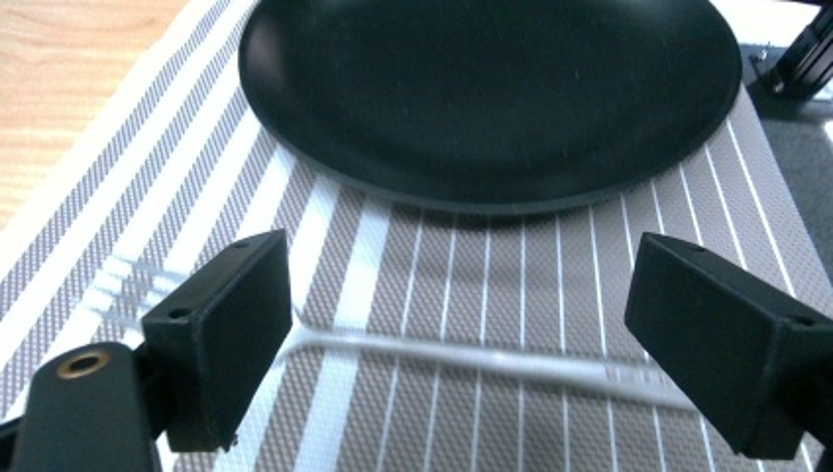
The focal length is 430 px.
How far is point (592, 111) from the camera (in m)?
0.189
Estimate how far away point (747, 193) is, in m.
0.165
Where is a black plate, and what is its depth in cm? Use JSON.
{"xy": [496, 107], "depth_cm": 19.4}
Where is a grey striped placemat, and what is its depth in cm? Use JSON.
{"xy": [185, 181], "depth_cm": 17.8}
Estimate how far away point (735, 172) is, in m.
0.171
